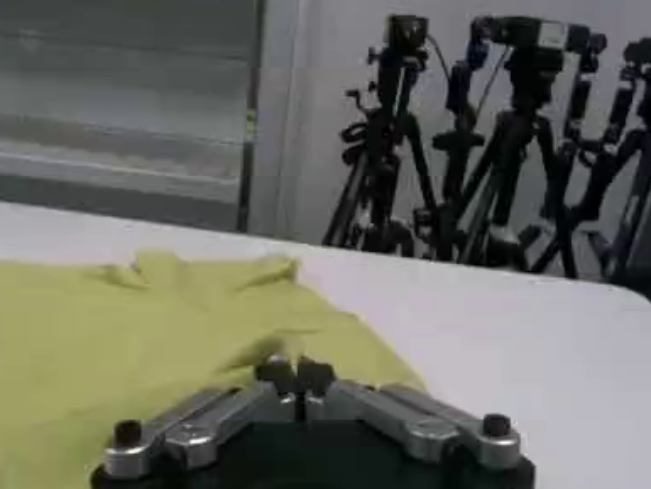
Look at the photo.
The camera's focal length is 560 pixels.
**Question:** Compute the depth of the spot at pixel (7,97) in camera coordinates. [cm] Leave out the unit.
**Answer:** 139.7

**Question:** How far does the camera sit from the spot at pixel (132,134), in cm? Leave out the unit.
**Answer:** 136.0

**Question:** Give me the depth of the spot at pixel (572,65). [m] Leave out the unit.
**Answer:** 1.467

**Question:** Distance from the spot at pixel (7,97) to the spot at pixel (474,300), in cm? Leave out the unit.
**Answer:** 137.4

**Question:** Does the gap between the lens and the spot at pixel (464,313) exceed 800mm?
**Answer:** No.

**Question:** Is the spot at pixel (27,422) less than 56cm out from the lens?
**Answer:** Yes.

